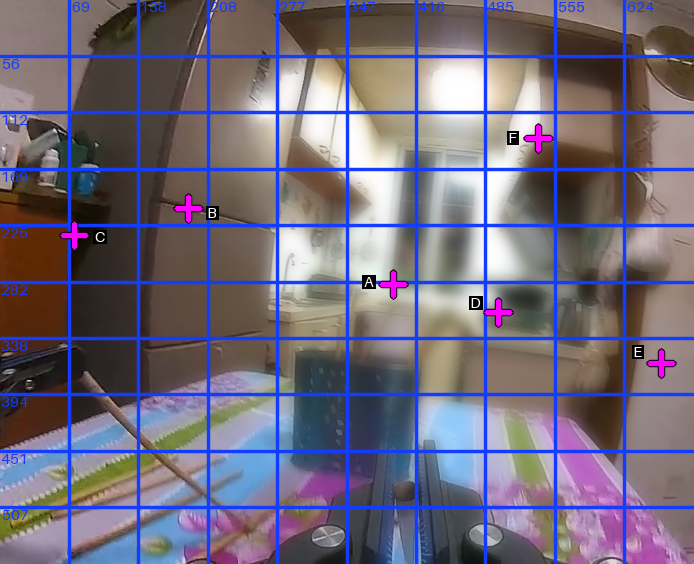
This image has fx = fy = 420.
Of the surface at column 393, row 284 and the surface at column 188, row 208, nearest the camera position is the surface at column 188, row 208.
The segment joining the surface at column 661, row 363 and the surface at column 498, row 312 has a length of 1.03 m.
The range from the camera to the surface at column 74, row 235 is 1.06 m.
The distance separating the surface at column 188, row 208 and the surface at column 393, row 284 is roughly 2.87 m.
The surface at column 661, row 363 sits 1.16 m from the camera.
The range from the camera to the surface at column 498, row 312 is 2.15 m.
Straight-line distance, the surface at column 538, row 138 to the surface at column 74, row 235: 1.78 m.
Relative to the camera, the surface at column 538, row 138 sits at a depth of 1.61 m.
